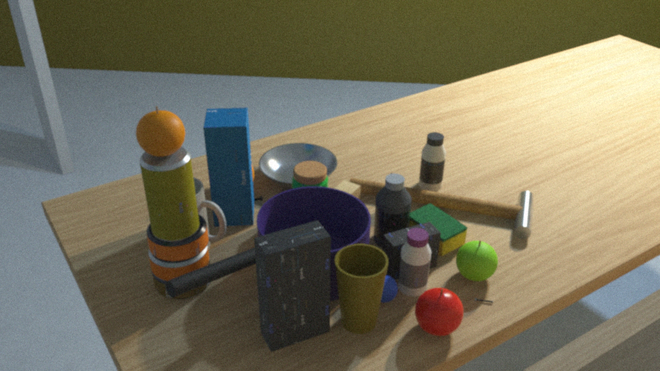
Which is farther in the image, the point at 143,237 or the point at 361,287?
the point at 143,237

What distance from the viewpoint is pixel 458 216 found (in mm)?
1128

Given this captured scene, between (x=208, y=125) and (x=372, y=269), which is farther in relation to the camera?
(x=208, y=125)

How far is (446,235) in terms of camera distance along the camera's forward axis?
102.2 cm

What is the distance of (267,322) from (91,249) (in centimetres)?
37.3

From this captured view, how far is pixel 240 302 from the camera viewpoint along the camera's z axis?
94.3 centimetres

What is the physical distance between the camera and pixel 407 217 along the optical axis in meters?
1.026

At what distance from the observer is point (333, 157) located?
1232mm

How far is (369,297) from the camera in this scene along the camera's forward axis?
847mm

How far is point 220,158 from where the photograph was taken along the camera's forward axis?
1.024 m

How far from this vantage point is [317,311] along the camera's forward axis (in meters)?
0.862

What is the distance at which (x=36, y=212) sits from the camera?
268.9cm

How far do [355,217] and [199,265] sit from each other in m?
0.255

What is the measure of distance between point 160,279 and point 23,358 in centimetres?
137.3

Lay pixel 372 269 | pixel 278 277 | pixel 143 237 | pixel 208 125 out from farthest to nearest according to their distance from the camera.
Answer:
1. pixel 143 237
2. pixel 208 125
3. pixel 372 269
4. pixel 278 277

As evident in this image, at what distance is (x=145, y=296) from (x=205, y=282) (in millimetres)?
177

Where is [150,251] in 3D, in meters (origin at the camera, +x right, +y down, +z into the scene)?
(-0.256, 0.094, 0.920)

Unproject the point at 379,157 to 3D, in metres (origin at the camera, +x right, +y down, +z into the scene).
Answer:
(0.100, -0.055, 1.294)

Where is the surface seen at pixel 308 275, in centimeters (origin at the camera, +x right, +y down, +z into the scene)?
(-2.8, 11.5, 82.1)

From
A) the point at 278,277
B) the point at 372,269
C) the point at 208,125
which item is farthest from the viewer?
the point at 208,125

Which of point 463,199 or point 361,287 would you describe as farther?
point 463,199

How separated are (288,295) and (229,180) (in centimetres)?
29.1

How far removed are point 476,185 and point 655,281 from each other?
1506 millimetres
